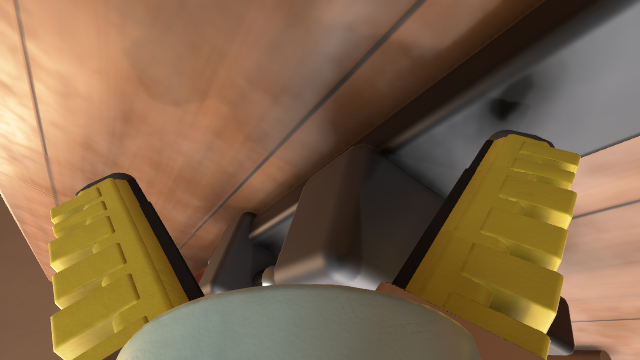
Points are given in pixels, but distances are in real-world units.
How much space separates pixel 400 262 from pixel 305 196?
54mm

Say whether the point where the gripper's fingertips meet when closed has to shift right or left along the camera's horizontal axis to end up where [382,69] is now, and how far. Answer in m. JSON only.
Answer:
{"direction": "right", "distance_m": 0.029}

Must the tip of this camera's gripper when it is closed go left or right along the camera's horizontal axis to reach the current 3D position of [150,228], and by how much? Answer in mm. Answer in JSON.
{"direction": "left", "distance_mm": 41}

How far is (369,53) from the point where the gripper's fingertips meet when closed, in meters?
0.059

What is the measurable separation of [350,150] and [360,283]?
0.054 metres

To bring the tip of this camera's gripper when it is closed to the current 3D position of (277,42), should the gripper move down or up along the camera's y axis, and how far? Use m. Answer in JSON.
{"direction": "up", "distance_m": 0.060}

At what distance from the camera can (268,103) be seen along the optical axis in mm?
168

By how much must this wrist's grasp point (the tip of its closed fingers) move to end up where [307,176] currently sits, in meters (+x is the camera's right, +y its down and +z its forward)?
(-0.004, -0.005, 0.091)

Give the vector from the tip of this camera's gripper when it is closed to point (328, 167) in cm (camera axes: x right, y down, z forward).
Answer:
(0.7, -0.8, 3.1)

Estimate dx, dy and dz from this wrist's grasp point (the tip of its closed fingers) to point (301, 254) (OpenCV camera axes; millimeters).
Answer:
(-3, 25, 6)

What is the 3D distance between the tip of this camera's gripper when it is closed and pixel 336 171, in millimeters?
23

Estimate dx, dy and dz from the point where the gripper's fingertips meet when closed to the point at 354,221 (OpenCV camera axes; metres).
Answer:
(0.015, 0.012, -0.002)

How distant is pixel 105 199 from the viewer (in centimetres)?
9.9

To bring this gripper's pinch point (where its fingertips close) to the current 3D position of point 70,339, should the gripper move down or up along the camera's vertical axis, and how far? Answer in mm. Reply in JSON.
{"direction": "down", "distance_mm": 27}

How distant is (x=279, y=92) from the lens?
160mm

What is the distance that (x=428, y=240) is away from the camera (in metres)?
0.074

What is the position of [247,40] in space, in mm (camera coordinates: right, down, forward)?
(-31, -59, 142)

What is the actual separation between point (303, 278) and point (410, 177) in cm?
6.1

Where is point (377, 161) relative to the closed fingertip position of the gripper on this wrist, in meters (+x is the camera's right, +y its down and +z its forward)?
(0.026, -0.010, 0.016)

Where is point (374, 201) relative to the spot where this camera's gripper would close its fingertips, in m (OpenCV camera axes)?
(0.024, 0.005, 0.007)
